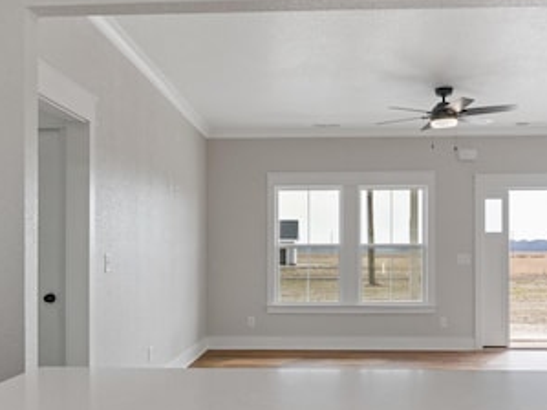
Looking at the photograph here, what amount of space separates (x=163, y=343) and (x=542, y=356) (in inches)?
166

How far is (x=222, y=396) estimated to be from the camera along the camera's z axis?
5.65 feet

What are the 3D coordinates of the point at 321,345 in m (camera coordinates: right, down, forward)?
(0.55, 1.62, 8.26)

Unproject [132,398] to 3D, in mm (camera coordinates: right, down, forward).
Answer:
(-337, 464, 1717)

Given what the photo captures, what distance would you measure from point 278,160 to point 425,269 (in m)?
2.12

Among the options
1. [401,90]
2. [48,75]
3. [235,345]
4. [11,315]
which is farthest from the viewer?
[235,345]

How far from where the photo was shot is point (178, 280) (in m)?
6.77

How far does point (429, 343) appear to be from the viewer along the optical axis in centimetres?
819

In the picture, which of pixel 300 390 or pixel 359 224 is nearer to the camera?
pixel 300 390

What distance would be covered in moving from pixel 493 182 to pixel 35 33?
652cm

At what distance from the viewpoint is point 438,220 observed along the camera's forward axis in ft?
27.2

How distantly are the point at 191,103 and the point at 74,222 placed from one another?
3054mm

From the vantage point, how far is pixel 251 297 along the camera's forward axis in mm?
8368

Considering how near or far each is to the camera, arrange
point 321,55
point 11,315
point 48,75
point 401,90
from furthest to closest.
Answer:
point 401,90, point 321,55, point 48,75, point 11,315

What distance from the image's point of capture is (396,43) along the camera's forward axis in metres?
4.82

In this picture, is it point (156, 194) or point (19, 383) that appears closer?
point (19, 383)

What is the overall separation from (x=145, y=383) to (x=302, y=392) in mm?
442

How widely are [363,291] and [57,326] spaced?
191 inches

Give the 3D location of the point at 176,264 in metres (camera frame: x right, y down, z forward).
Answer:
(-0.90, 0.56, 6.69)

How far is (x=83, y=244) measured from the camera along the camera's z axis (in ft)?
13.3

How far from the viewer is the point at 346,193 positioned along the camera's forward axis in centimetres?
841

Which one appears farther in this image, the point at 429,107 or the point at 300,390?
the point at 429,107

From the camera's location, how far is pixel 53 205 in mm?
4093
